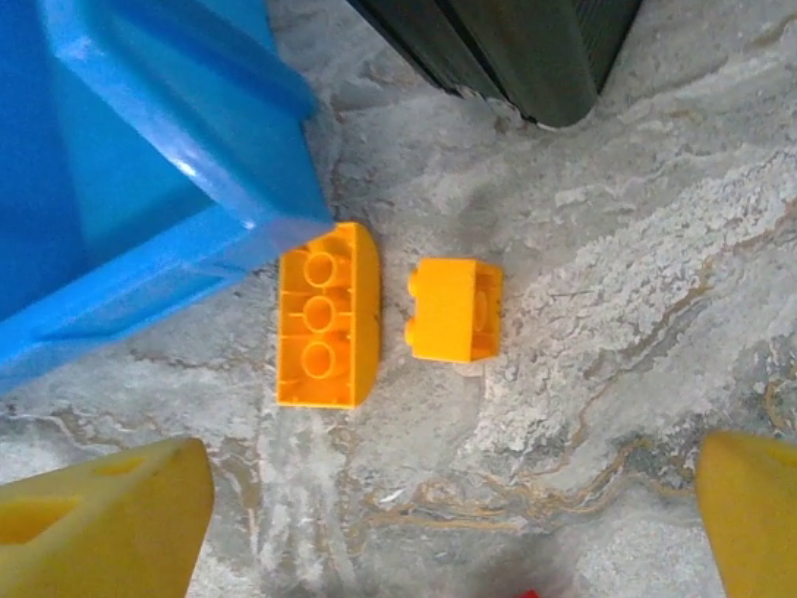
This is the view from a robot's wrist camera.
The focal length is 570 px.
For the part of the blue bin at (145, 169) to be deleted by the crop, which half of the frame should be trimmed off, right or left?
left

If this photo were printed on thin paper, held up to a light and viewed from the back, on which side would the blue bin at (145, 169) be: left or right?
right

